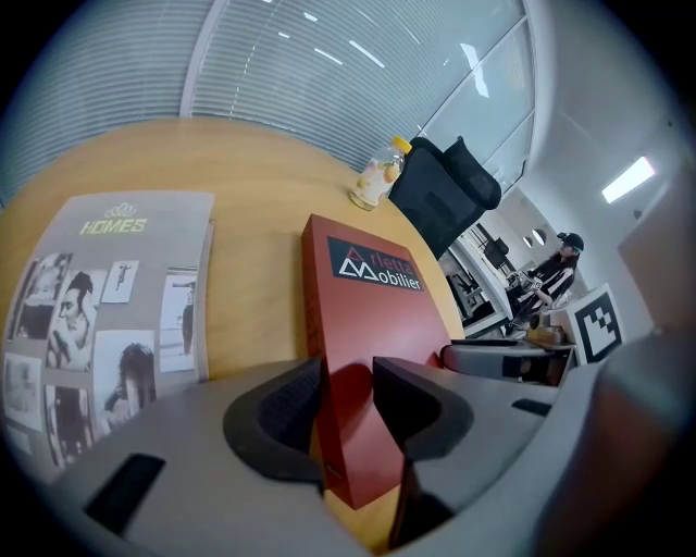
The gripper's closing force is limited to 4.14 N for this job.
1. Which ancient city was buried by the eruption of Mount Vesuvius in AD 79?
Pompeii was buried by that eruption.
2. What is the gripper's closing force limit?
4.14 N
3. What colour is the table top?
The table top is a light tan, wood-like colour.
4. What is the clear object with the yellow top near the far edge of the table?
It is a small bottle or jar with a yellow cap.
5. Find the depth of point (468, 286).
I'd estimate 224.1 cm.
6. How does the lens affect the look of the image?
It is a wide fisheye view, with curved lines and dark corners.
